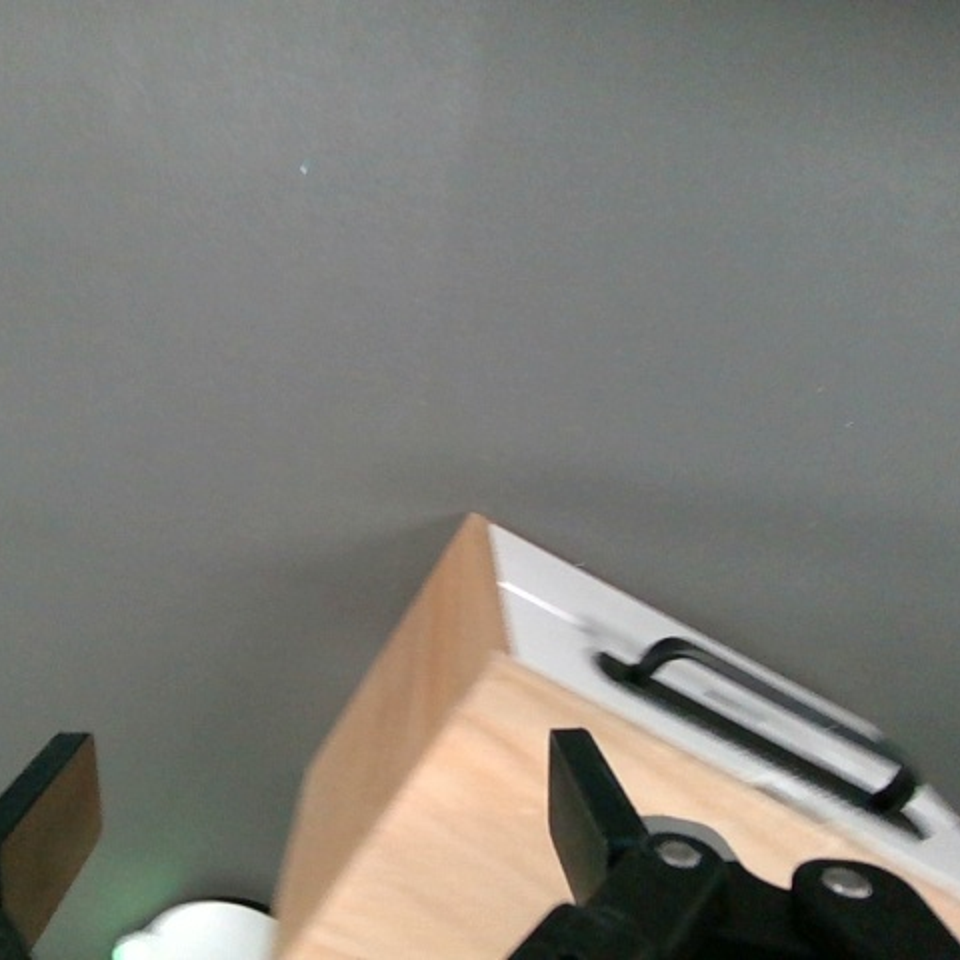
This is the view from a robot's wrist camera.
**How much up-down offset separates the handle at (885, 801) from the TCP's approach line in the tool frame?**
Down: 5 in

**Tell me if the handle is further right than the fingers. Write 1 for yes and 0 for no.**
1

**how far is the handle in front of gripper along the direction its pointing**
10 in

